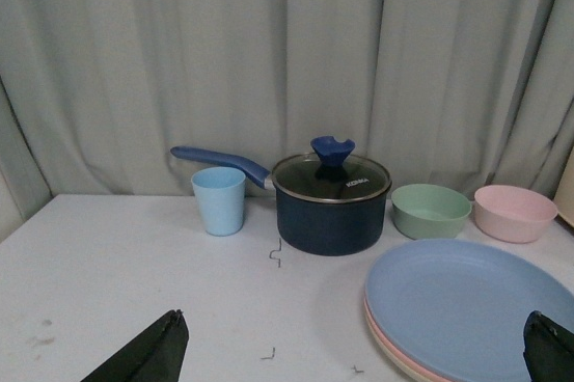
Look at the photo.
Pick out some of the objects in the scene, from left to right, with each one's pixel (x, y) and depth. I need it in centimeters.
light blue cup: [219, 192], 56.3 cm
dark blue saucepan: [331, 200], 51.8 cm
green bowl: [420, 211], 67.4 cm
pink bowl: [506, 213], 67.4 cm

